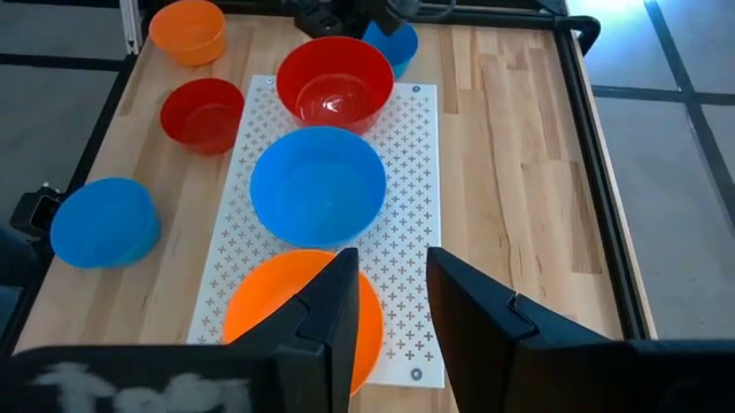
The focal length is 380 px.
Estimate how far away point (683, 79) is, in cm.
175.5
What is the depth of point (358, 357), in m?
0.28
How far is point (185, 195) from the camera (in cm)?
51.9
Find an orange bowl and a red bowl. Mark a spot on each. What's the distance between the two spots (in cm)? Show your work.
Orange bowl: pixel (277, 280), depth ~ 30.6 cm
Red bowl: pixel (335, 72), depth ~ 42.3 cm
Gap in the image plane ~ 21.5 cm
Depth gap = 42.3 - 30.6 = 11.7 cm
Straight-line distance = sqrt(gap in the image plane**2 + depth gap**2) = sqrt(21.5**2 + 11.7**2) = 24.5 cm
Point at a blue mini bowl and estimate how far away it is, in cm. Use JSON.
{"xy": [396, 45], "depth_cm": 60.4}
